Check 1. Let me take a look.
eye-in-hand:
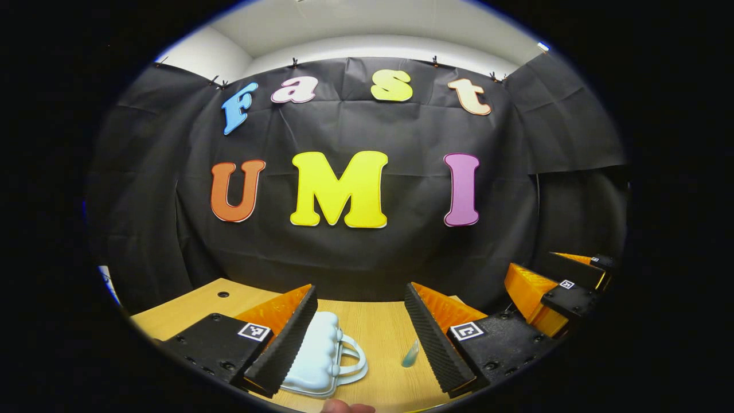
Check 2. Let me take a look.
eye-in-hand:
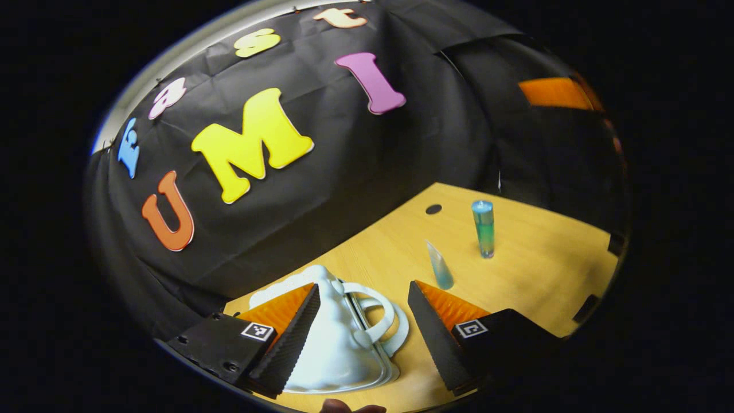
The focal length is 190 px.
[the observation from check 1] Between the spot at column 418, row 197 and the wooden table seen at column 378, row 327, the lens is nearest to the wooden table seen at column 378, row 327.
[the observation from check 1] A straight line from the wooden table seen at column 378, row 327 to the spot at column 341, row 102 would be 942 millimeters long.
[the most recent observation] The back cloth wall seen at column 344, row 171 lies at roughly 555 millimeters from the camera.
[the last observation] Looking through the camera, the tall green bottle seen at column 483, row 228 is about 247 millimeters away.
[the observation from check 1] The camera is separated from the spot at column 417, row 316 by 100 millimeters.
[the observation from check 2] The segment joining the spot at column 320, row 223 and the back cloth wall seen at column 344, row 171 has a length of 204 millimeters.
